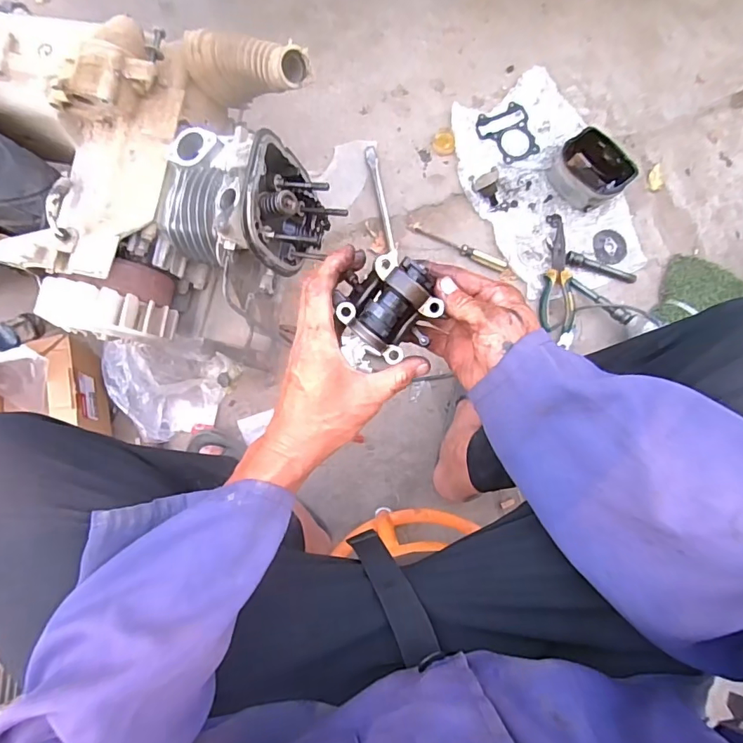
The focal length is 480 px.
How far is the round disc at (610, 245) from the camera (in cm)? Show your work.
Edges: (610, 229), (610, 265)
True span ≈ 6.3 cm
Apparent span = 265 - 229 = 36 px
Depth = focal length × true span / apparent span = 480 × 6.3 / 36 = 84.0 cm
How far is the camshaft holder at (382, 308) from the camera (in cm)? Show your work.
Edges: (343, 329), (432, 275)
True span ≈ 8.4 cm
Apparent span = √((432 - 343)² + (329 - 275)²) = 104 px
Depth = focal length × true span / apparent span = 480 × 8.4 / 104 = 38.8 cm
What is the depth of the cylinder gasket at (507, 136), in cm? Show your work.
Edges: (508, 103), (529, 156)
True span ≈ 10.1 cm
Apparent span = √((529 - 508)² + (156 - 103)²) = 57 px
Depth = focal length × true span / apparent span = 480 × 10.1 / 57 = 85.1 cm
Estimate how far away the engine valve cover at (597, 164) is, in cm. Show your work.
Edges: (562, 199), (617, 144)
True span ≈ 13.3 cm
Apparent span = √((617 - 562)² + (199 - 144)²) = 78 px
Depth = focal length × true span / apparent span = 480 × 13.3 / 78 = 81.8 cm
